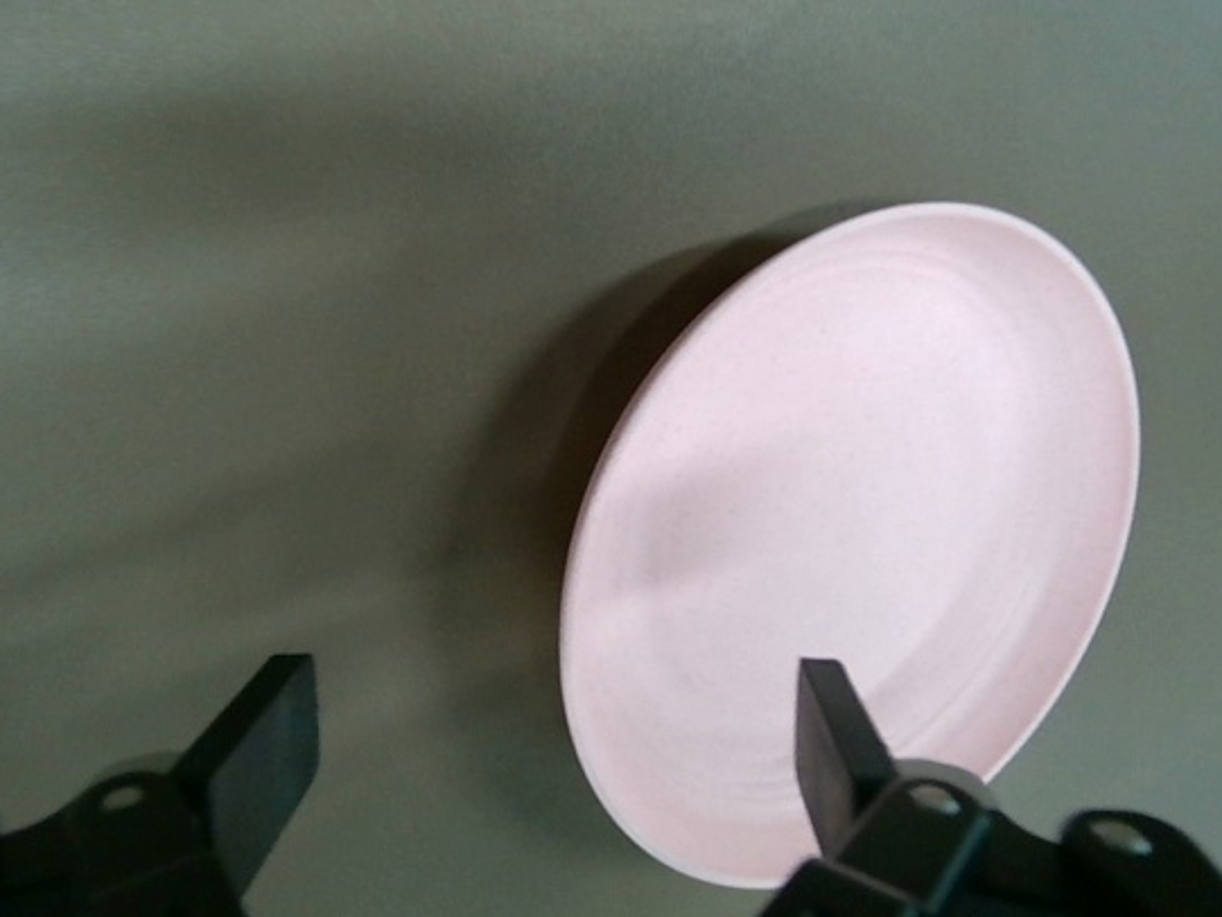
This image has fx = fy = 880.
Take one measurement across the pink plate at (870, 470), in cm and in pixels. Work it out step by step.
Real size ≈ 19.7 cm
Edge pixels: (685, 870), (1011, 217)
Apparent size = √((1011 − 685)² + (870 − 217)²) = 730 px
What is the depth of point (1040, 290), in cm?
25.3
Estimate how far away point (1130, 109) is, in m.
0.286
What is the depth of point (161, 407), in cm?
18.4
